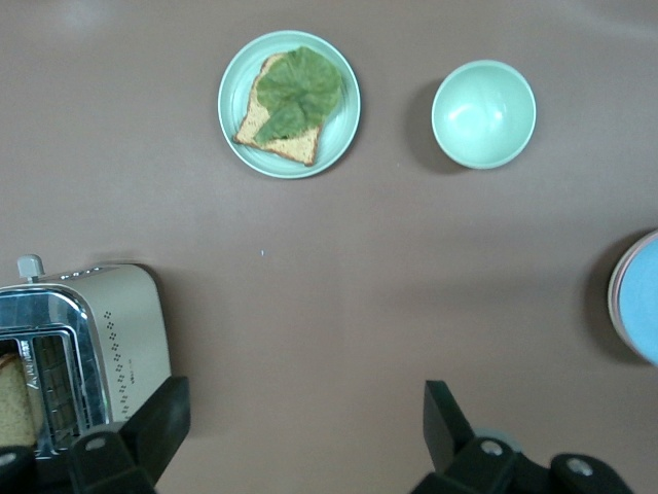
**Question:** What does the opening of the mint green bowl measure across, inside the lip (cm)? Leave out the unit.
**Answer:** 13

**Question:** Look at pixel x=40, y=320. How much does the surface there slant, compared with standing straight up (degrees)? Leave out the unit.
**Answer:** 87

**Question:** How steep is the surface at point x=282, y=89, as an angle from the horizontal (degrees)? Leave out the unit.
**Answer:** 7

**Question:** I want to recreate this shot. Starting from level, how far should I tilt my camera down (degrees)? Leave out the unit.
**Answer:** 84

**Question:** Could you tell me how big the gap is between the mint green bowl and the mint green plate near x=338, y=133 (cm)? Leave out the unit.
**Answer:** 10

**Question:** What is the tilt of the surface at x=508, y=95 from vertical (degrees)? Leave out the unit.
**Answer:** 50

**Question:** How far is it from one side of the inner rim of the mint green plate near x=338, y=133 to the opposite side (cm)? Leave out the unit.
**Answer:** 19

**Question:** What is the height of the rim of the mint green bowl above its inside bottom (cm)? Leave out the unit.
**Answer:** 3

